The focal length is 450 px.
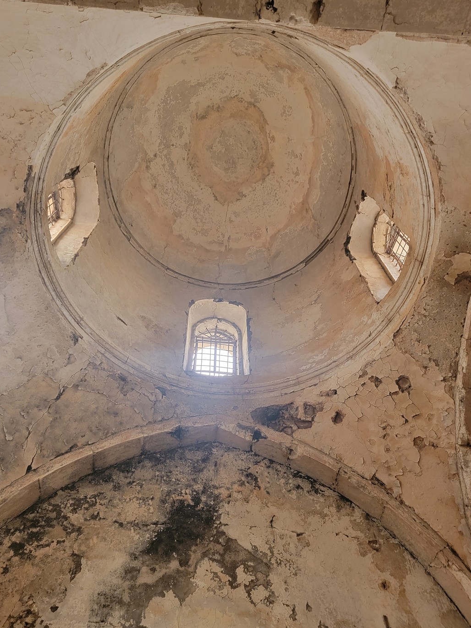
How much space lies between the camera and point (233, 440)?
6.26 meters

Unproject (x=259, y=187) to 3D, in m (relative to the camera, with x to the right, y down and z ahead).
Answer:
(0.45, -2.39, 8.58)

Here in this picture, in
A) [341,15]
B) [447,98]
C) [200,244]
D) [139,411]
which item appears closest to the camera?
[341,15]

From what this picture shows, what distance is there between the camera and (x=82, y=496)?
5.44 meters

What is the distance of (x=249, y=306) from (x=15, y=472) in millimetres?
4289

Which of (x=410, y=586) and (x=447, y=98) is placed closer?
(x=447, y=98)

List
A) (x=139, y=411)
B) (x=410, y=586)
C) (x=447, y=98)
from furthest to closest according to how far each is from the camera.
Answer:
(x=139, y=411) > (x=410, y=586) > (x=447, y=98)

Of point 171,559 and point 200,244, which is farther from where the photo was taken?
point 200,244

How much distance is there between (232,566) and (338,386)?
257cm

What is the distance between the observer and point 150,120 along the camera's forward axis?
7.91 m

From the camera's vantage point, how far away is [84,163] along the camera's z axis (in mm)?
6740

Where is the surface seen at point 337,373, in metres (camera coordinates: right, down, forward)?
(1.39, 0.81, 6.20)

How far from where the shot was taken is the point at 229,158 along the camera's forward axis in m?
8.61

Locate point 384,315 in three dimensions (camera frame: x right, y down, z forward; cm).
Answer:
(198, 2, 606)

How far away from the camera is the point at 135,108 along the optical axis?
7601mm

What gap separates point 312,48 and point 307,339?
13.0ft

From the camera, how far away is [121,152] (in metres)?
7.63

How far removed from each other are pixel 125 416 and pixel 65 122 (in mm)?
3641

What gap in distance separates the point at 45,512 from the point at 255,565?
8.10 ft

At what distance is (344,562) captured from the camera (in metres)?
5.10

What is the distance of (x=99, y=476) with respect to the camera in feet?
18.8

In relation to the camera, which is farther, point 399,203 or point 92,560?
point 399,203

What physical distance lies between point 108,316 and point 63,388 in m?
1.30
